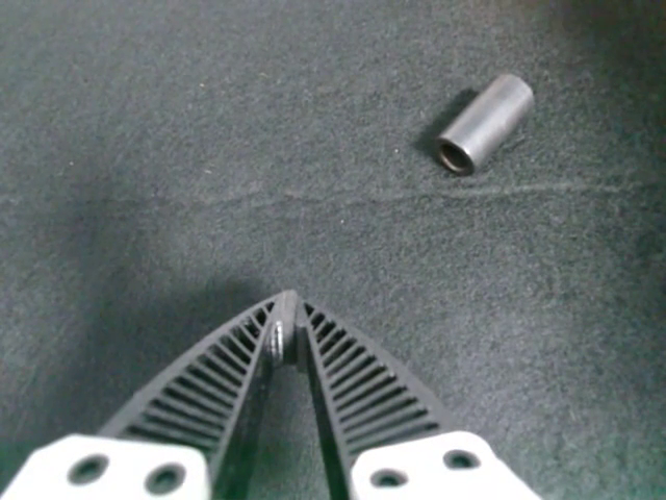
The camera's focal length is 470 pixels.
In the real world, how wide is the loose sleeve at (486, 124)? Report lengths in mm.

About 18 millimeters.

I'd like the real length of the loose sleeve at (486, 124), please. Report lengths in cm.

About 4.0 centimeters.

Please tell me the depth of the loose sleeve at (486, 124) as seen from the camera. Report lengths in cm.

About 16.6 centimeters.

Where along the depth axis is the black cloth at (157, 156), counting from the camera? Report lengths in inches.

About 7.3 inches.

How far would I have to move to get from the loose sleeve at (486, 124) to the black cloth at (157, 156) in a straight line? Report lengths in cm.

About 12.3 centimeters.

